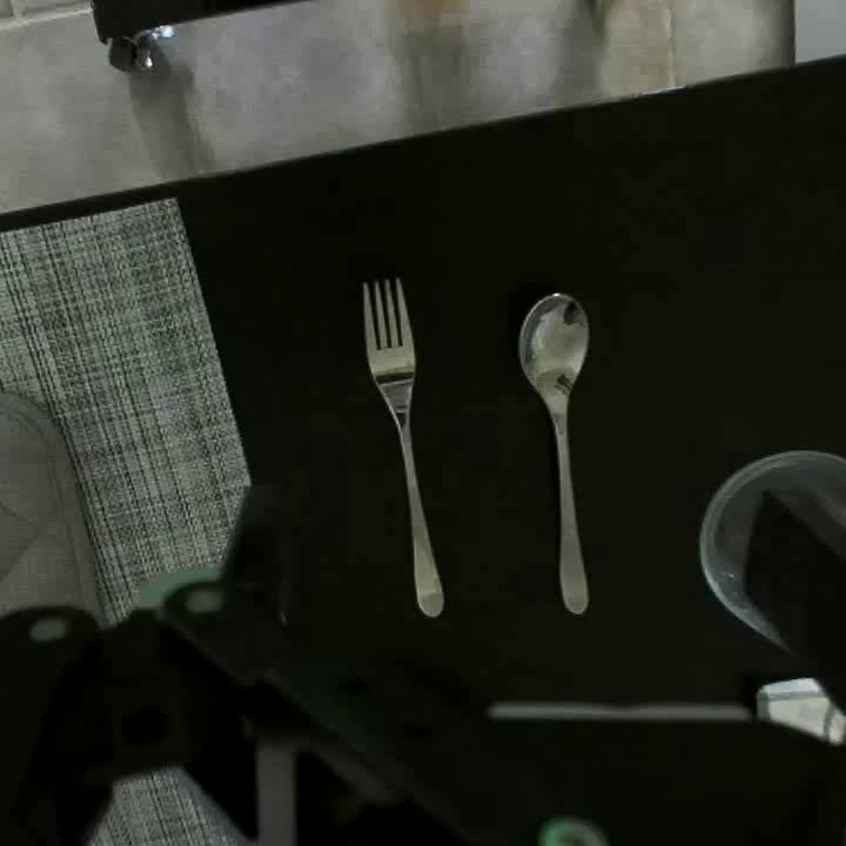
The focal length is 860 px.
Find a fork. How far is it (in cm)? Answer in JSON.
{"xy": [387, 319], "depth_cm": 40.8}
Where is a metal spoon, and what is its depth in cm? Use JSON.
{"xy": [554, 333], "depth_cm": 40.1}
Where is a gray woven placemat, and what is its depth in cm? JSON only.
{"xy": [47, 313], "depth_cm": 39.9}
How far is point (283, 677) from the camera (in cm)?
9.2
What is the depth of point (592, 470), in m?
0.44
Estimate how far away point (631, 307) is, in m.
0.41
